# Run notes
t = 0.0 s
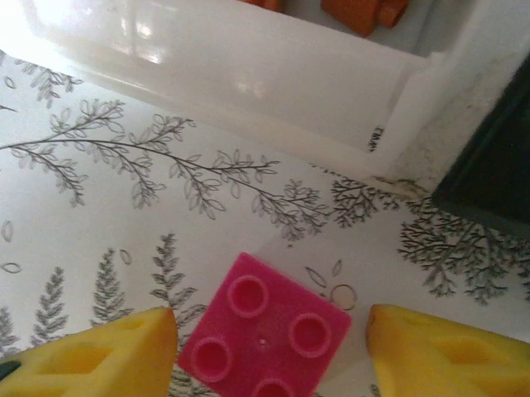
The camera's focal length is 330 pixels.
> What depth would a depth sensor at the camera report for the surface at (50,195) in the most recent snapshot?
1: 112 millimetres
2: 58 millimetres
1
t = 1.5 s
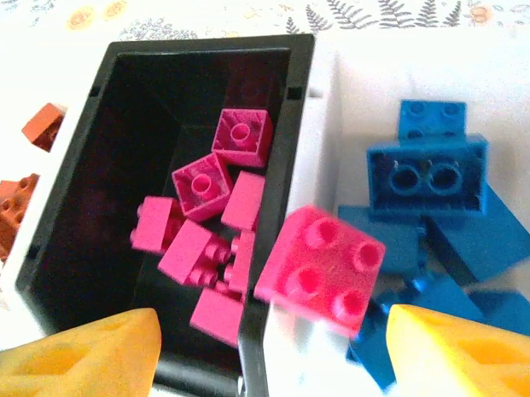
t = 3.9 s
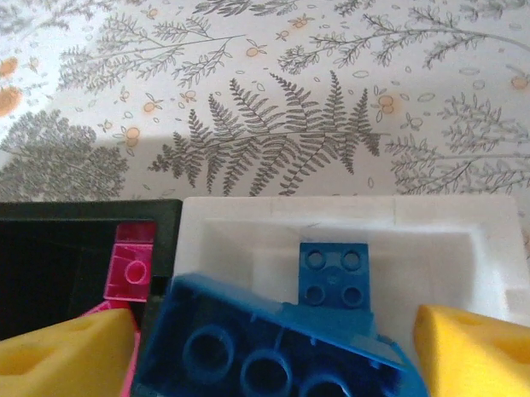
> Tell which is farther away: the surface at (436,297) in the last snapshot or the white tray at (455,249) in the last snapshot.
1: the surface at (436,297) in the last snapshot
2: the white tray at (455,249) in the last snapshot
1
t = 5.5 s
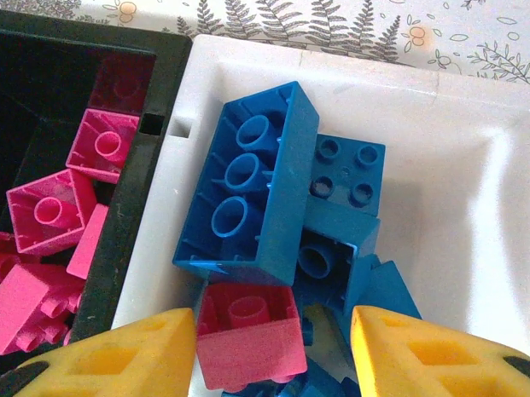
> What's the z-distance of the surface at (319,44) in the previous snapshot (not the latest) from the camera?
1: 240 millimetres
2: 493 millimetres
1
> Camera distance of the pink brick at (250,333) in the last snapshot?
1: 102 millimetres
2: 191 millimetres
1
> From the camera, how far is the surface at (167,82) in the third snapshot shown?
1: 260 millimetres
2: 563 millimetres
1
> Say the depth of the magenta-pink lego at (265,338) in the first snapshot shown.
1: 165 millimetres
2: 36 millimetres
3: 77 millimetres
3
